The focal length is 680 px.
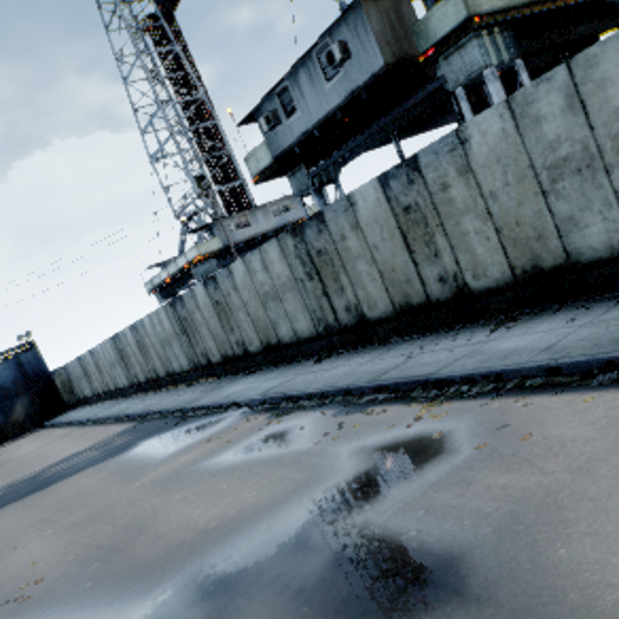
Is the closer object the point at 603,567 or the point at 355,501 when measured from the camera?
the point at 603,567

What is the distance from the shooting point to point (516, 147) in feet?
36.2

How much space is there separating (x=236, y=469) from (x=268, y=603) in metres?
5.14

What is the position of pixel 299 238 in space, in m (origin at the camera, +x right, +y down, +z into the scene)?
(-0.23, -1.73, 17.39)

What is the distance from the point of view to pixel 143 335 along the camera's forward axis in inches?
1253

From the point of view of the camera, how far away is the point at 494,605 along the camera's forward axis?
3.97 meters

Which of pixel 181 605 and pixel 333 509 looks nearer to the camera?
pixel 181 605

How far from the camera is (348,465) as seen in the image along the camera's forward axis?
26.5 ft

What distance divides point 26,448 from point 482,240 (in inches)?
1191

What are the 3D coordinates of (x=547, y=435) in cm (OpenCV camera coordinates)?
(227, 122, 633)

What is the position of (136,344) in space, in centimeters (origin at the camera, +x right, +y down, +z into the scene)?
(-842, 184, 3325)

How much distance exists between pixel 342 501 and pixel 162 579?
6.66 ft

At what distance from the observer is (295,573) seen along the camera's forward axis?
5.63m

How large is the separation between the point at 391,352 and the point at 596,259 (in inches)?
185

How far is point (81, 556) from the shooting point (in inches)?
360

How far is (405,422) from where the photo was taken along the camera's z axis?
8900 mm

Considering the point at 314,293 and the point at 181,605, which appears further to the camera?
the point at 314,293

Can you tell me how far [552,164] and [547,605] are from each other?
8.24m

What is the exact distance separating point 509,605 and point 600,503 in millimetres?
1195

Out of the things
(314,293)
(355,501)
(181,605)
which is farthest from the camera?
(314,293)

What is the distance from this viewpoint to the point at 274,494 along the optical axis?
8167mm

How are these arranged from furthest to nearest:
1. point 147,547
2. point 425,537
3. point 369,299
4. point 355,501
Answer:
point 369,299, point 147,547, point 355,501, point 425,537

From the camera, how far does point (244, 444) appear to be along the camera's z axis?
1206 cm
